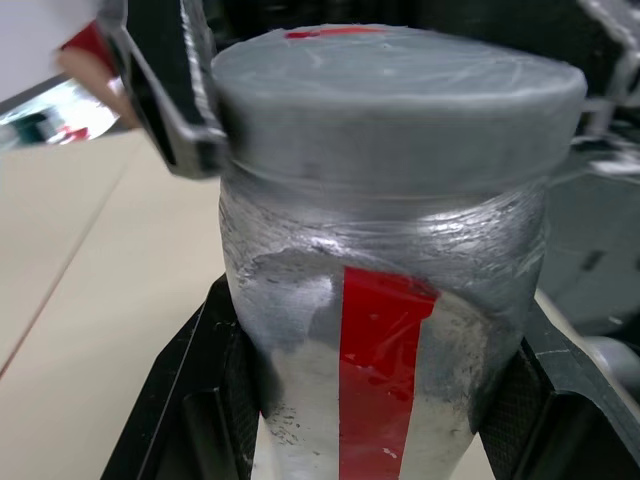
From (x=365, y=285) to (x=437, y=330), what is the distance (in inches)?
0.49

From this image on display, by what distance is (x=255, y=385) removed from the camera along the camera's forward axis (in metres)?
0.072

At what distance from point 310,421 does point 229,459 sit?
0.048 ft

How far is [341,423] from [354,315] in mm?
24

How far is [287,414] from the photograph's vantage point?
2.75 inches

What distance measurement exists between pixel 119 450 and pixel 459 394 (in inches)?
2.00

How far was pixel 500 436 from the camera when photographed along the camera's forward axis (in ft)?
0.219

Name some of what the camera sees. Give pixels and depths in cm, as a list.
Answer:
- silvery-grey jar (381, 380): 5.9 cm

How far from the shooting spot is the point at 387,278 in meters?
0.052

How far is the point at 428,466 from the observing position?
0.074 m

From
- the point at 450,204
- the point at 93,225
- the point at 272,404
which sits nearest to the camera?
the point at 450,204

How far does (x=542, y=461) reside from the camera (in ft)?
0.198

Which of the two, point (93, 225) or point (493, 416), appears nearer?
point (493, 416)

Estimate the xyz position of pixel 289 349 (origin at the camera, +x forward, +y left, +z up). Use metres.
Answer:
(0.060, 0.005, -0.017)

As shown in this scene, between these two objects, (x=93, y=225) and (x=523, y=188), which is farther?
(x=93, y=225)

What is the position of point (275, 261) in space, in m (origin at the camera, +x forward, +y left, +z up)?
(0.055, 0.006, -0.003)

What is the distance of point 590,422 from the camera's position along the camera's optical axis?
0.179 feet

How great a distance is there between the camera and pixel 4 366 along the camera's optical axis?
25.0 centimetres
